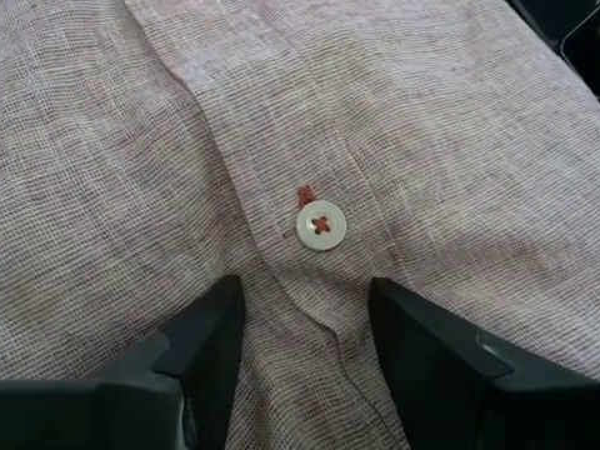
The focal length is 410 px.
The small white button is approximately 1.3 centimetres in width.
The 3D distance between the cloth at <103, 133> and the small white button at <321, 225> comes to 6.5 centimetres.
